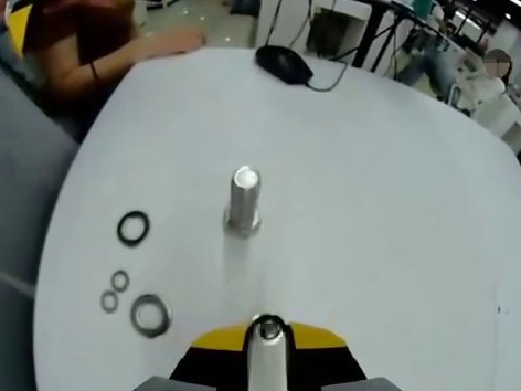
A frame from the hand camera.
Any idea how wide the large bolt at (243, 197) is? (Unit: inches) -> From the image, the width of the large bolt at (243, 197) is estimated at 0.8 in.
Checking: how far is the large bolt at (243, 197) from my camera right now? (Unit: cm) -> The z-distance from the camera to the large bolt at (243, 197) is 15.3 cm.
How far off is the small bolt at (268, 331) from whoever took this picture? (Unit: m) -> The camera is separated from the small bolt at (268, 331) by 0.123 m.
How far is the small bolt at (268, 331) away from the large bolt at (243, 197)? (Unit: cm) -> From the small bolt at (268, 331) to the large bolt at (243, 197) it is 8.6 cm.
